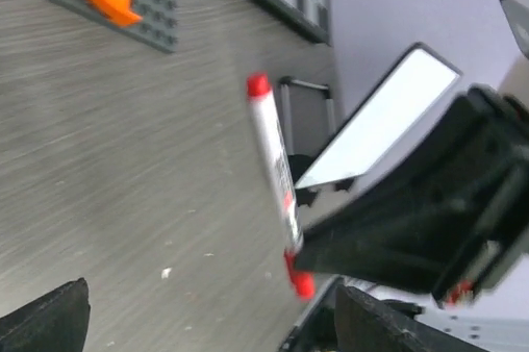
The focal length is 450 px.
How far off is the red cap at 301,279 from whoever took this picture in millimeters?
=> 263
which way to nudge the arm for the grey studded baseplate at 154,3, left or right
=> left
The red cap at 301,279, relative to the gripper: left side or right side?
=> right
